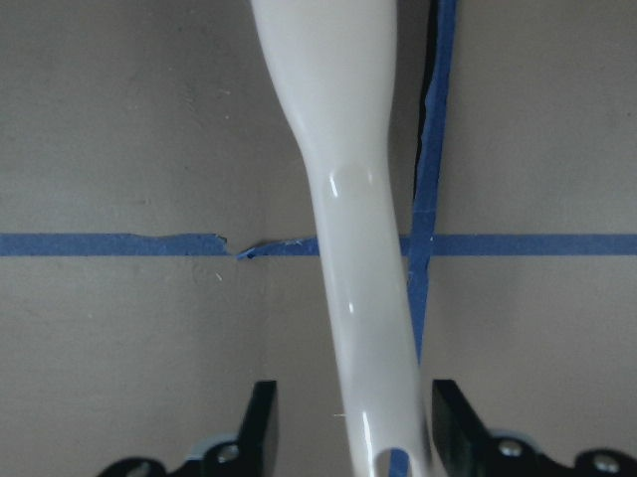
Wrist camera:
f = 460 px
depth from camera for the surface at (319, 285)
Use centimetres. Round it.
Answer: I'd say 20 centimetres.
depth from camera for the surface at (532, 200)
Use centimetres. Round it.
Answer: I'd say 19 centimetres.
depth from camera for the surface at (104, 32)
Use centimetres. Round it.
Answer: I'd say 17 centimetres.
depth from camera for the surface at (170, 30)
Use centimetres. Round it.
Answer: I'd say 17 centimetres.
depth from camera for the surface at (496, 260)
Use centimetres. Round it.
Answer: I'd say 20 centimetres.
depth from camera for the surface at (206, 399)
Use centimetres. Round it.
Answer: I'd say 22 centimetres.
Distance of the surface at (240, 17) from the lens? Use centimetres. Round it.
Answer: Depth: 17 centimetres.
how far between the surface at (532, 200) and the surface at (206, 399)
Use centimetres. Round it.
Answer: About 17 centimetres, straight-line.
